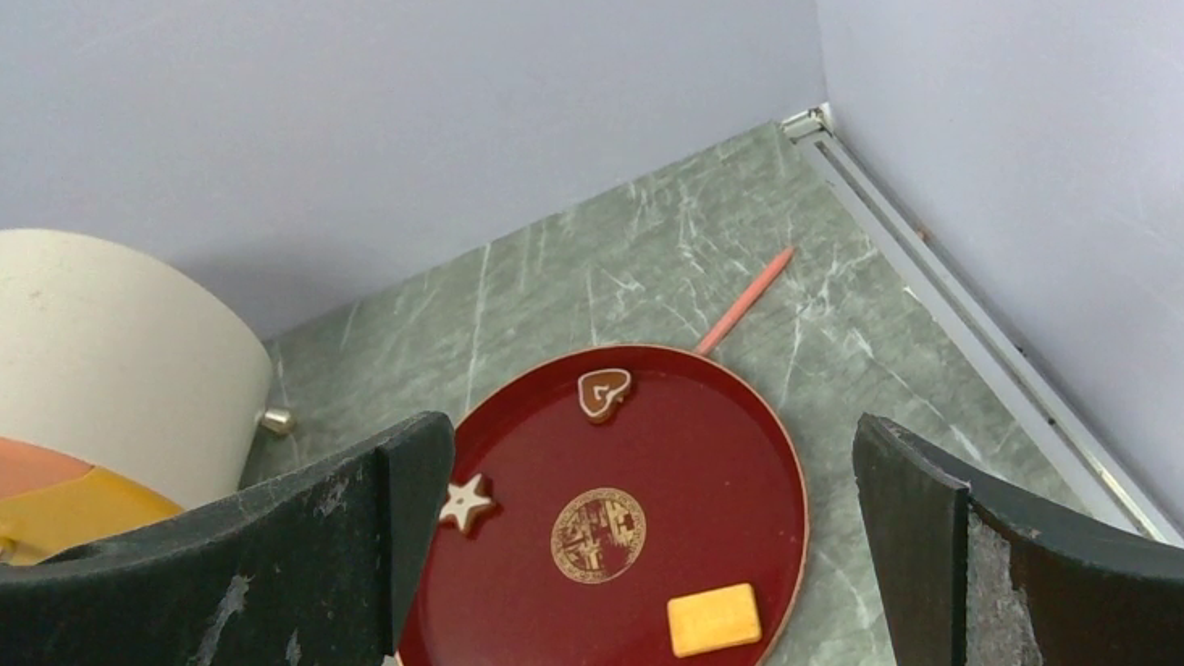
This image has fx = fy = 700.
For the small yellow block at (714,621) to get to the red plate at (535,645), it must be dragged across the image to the left.
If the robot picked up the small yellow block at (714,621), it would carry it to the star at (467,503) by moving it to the left in the frame.
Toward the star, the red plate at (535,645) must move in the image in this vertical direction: up.
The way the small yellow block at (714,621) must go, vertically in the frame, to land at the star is up.
